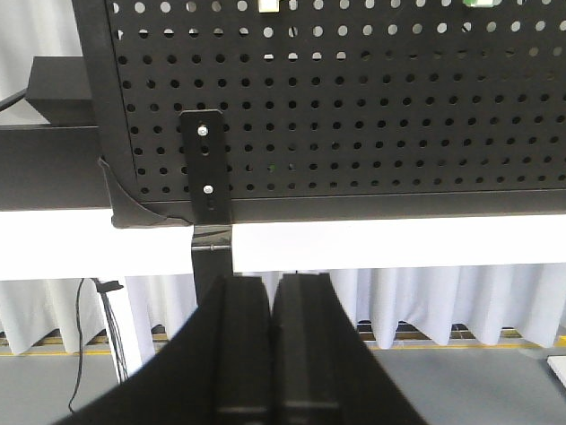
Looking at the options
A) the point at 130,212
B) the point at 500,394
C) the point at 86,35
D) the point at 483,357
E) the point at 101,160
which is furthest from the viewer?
the point at 483,357

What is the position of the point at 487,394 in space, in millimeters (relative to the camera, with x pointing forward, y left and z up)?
(1222, -540, -482)

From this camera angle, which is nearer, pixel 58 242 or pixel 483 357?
pixel 58 242

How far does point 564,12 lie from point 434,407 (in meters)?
1.12

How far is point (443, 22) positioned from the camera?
0.959 ft

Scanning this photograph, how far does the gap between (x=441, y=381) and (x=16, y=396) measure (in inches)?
45.00

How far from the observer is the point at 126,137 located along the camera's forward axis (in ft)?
1.04

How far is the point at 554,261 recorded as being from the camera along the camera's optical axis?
0.36 metres

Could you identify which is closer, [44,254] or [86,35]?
[86,35]

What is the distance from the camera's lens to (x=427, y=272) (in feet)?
4.14

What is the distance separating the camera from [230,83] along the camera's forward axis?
0.994ft

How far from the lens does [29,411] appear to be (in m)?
1.15

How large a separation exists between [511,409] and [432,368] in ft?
0.69

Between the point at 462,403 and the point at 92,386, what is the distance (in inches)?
38.43

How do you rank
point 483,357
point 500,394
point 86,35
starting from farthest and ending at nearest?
1. point 483,357
2. point 500,394
3. point 86,35

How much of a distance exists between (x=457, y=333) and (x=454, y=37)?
1.29 m

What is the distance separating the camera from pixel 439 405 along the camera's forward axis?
1.20 m

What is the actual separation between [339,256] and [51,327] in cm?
129.5

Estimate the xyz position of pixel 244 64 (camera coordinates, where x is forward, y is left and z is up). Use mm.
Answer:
(298, 26, 101)

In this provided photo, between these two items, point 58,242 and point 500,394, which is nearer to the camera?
point 58,242

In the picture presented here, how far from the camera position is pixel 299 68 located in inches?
11.96

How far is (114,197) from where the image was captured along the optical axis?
13.41 inches

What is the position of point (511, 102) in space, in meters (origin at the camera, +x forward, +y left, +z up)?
(0.320, -0.163, 0.078)
